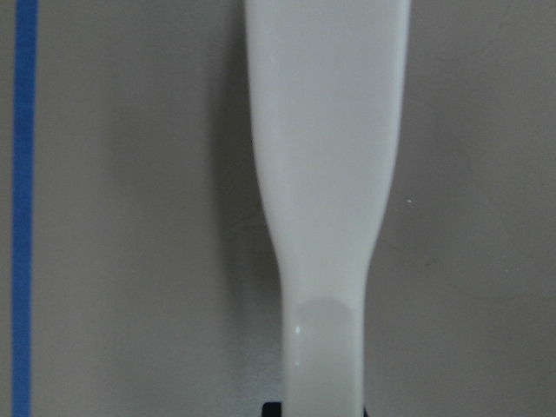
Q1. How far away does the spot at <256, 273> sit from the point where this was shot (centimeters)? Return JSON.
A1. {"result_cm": 21.6}

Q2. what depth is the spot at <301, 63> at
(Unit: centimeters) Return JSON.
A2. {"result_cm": 13.3}

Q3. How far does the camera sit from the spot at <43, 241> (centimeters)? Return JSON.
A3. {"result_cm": 20.5}

